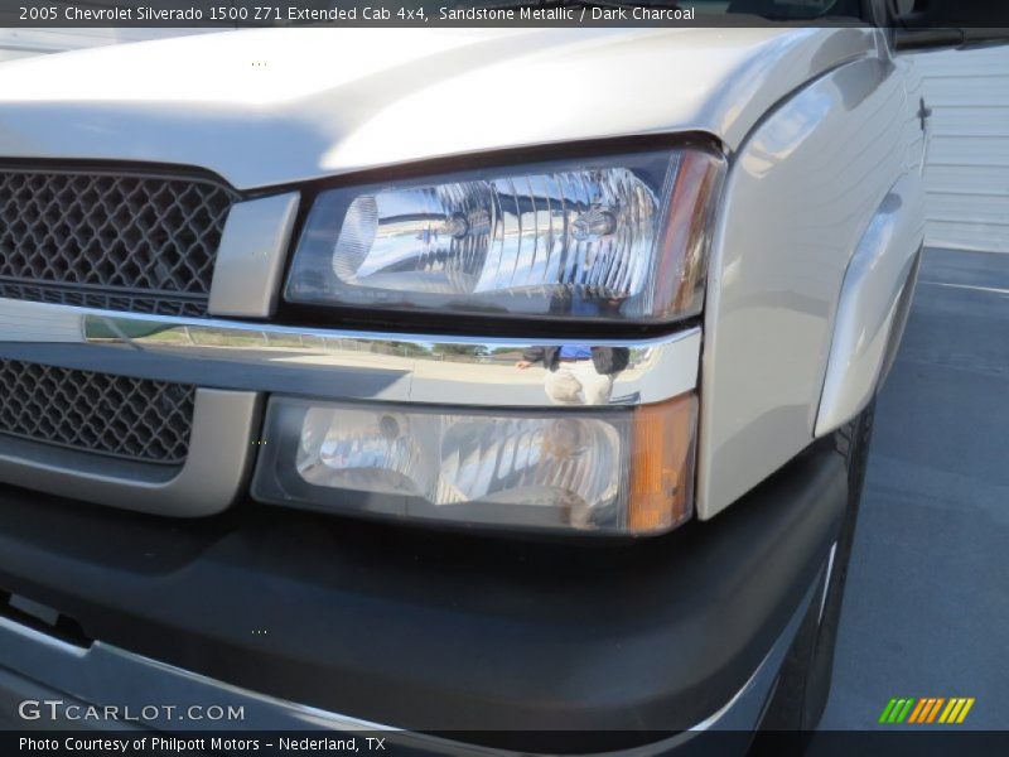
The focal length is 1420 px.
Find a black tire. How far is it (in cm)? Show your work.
Pixel: (816, 628)
Opposite edges: (778, 752), (874, 399)
Size in pixels = √((874 - 778)² + (752 - 399)²) = 366 px
Physical size ≈ 49.8 cm
Depth = focal length · physical size / size in pixels = 1420 · 49.8 / 366 = 193.2 cm
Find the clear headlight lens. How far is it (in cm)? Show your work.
Pixel: (484, 463)
Opposite edges: (261, 456), (693, 471)
Size in pixels = √((693 - 261)² + (471 - 456)²) = 432 px
Physical size ≈ 44.1 cm
Depth = focal length · physical size / size in pixels = 1420 · 44.1 / 432 = 145.0 cm
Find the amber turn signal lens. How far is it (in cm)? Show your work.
Pixel: (662, 464)
Opposite edges: (652, 531), (674, 399)
Size in pixels = √((674 - 652)² + (531 - 399)²) = 134 px
Physical size ≈ 13.5 cm
Depth = focal length · physical size / size in pixels = 1420 · 13.5 / 134 = 143.1 cm
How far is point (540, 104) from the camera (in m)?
1.482
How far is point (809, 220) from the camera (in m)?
1.573
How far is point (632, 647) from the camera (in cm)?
135.9
